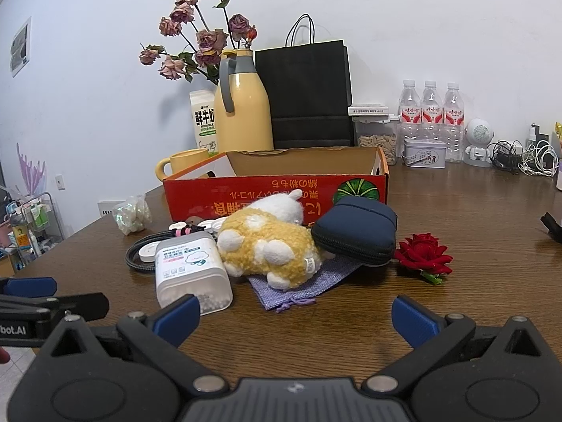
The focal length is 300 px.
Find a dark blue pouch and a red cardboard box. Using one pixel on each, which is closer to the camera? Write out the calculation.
Dark blue pouch: at (359, 228), depth ~ 24.1 cm
Red cardboard box: at (224, 183), depth ~ 39.4 cm
Comparison: 24.1 < 39.4
Closer to the camera: dark blue pouch
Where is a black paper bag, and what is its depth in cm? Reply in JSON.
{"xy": [306, 79], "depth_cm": 69.5}
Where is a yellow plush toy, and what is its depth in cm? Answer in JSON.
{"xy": [264, 237], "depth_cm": 25.0}
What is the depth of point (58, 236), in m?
1.468
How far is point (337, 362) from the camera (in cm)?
18.6
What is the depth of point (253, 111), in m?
0.638
